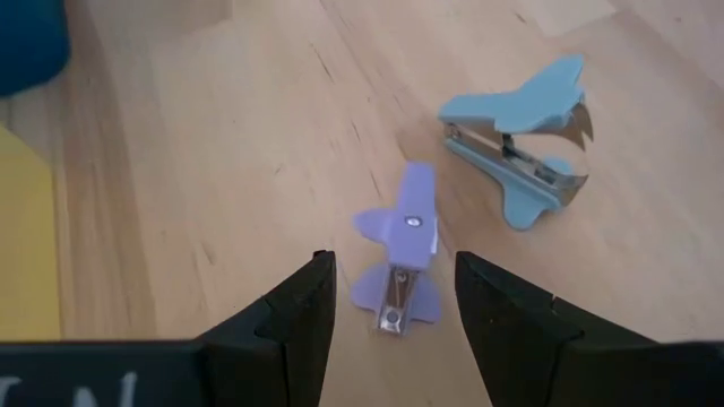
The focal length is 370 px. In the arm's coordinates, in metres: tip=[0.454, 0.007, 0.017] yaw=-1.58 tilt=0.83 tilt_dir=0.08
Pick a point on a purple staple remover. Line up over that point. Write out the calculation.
Purple staple remover: pixel (398, 245)
Going straight down, the gripper lands at: (398, 271)
Gap right in the picture ≈ 0.000 m
Gap up in the picture ≈ 0.001 m
Picture right, in the arm's axes = (cos(yaw), sin(yaw)) = (cos(-1.58), sin(-1.58)) = (-0.009, -1.000)
Picture up, in the arm's axes = (-sin(yaw), cos(yaw)) = (1.000, -0.009)
Move = gap right × picture right + gap up × picture up = 0.000 × (-0.009, -1.000) + 0.001 × (1.000, -0.009) = (0.001, 0.000) m
Target = tip + move = (0.454, 0.007) + (0.001, 0.000) = (0.455, 0.007) m
Length of the move = √(0.001² + 0.000²) = 0.001 m
Lined up to begin with (within 0.02 m)? 0.001 < 0.02, so yes
